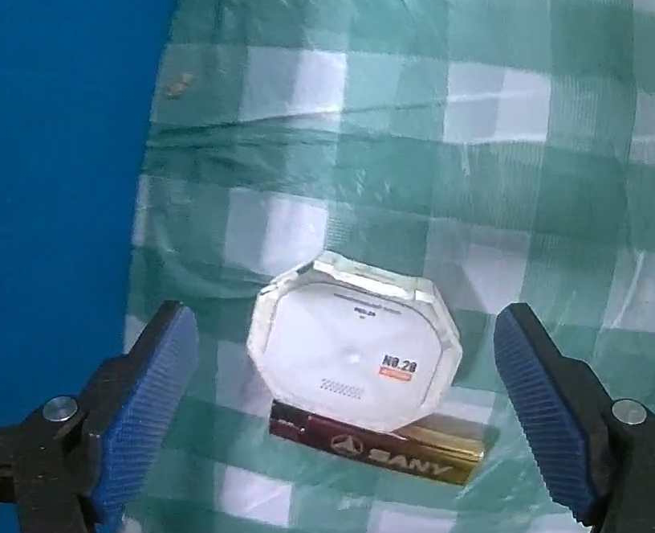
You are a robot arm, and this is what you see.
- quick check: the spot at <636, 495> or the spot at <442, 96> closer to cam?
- the spot at <636, 495>
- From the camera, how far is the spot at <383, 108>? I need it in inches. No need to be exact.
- 6 inches
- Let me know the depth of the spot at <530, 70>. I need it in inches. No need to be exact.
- 6 inches
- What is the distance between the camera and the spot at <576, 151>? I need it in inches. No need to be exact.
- 6 inches
